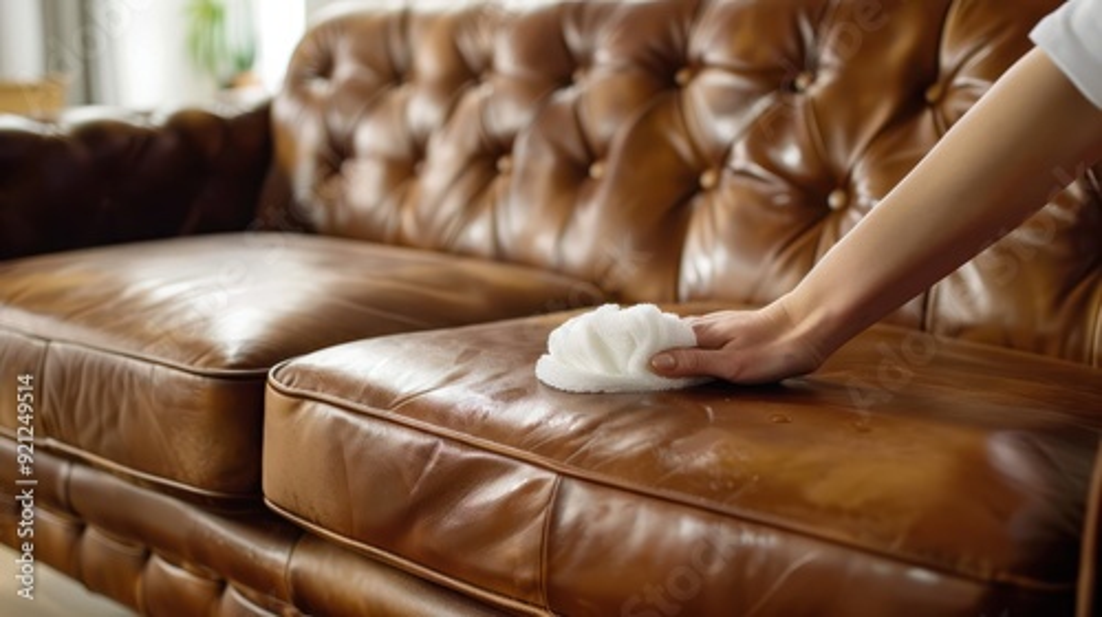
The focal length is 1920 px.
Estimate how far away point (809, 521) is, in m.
1.36
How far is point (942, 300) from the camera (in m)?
1.91
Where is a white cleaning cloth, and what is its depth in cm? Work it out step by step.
Location: (613, 351)
Edge pixels: (536, 364), (695, 336)
Apparent span = √((695 − 536)² + (364 − 336)²) = 161 px
Physical span ≈ 13.5 cm
Distance from the camera = focal length × physical span ÷ apparent span = 1920 × 13.5 ÷ 161 = 161.0 cm
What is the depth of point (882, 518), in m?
1.34
